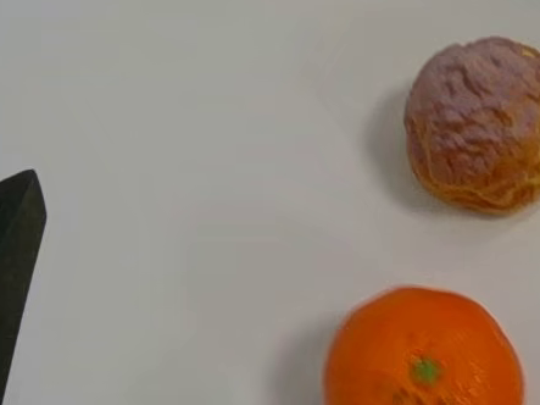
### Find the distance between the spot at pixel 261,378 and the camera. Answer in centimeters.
Roughly 34.5 cm.

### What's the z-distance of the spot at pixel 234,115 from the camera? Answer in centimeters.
Roughly 40.3 cm.

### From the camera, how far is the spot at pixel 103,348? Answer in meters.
Roughly 0.364 m.

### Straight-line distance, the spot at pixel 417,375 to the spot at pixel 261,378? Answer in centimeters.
Roughly 10.2 cm.

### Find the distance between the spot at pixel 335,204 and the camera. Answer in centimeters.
Roughly 37.2 cm.

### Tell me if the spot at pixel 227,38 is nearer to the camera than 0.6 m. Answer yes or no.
Yes.

